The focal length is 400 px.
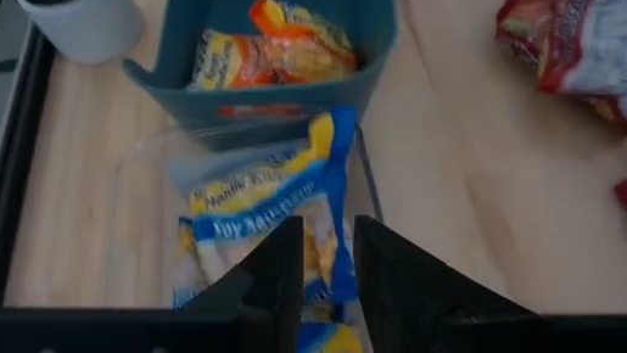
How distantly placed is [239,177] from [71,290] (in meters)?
0.18

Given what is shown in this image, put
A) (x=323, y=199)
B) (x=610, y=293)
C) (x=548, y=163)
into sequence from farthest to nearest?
(x=548, y=163)
(x=610, y=293)
(x=323, y=199)

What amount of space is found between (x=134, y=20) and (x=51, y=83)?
0.362 feet

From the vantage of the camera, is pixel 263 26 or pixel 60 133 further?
pixel 60 133

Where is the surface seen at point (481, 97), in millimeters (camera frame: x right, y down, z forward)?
(153, -72, 363)

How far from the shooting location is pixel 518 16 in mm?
350

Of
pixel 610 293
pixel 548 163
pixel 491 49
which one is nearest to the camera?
pixel 610 293

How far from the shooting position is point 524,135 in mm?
344

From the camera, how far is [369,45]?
1.052 ft

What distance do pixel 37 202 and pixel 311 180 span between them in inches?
10.64

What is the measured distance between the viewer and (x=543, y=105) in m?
0.36

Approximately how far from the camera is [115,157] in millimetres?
355

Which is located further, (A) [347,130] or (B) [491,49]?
(B) [491,49]

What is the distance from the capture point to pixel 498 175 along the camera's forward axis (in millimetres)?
329

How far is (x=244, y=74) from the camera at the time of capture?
1.062ft

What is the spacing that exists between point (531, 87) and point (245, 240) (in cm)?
29.9

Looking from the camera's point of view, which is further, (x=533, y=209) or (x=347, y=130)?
(x=533, y=209)

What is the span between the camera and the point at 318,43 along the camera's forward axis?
31.6 centimetres

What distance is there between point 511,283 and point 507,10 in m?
0.24

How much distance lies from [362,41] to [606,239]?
24.7cm

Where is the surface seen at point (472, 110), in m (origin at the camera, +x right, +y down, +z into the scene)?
(0.143, -0.060, 0.358)

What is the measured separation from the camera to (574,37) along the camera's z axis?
313mm

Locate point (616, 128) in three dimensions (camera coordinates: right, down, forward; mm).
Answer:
(259, -41, 342)
